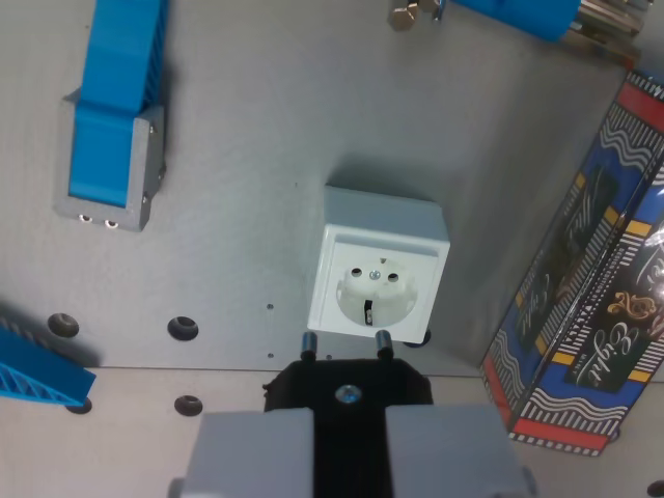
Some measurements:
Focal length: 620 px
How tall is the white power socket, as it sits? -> It's 0.050 meters tall.
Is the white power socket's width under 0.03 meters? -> no
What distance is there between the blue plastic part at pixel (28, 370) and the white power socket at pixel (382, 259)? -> ~0.213 meters
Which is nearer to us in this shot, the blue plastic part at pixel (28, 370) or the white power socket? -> Should be the white power socket.
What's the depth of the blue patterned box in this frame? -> Roughly 0.308 meters from the viewpoint.
